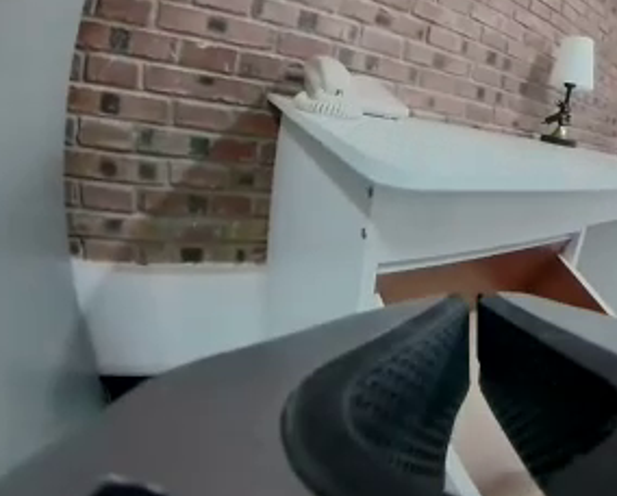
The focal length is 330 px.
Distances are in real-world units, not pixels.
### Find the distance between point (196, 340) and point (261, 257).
25.5 cm.

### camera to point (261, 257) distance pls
84.6 cm.

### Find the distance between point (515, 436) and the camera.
8.3 cm.

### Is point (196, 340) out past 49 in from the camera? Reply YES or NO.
NO.

